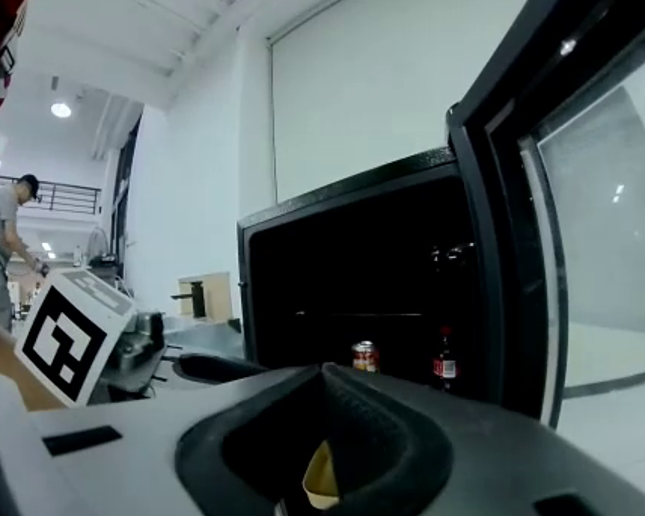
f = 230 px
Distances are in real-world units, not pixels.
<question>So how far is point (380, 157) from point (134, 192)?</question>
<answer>270.6 centimeters.</answer>
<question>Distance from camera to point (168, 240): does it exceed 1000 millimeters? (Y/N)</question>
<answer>Y.</answer>
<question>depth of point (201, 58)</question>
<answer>141.4 centimeters.</answer>
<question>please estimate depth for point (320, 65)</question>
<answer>105.7 centimeters.</answer>
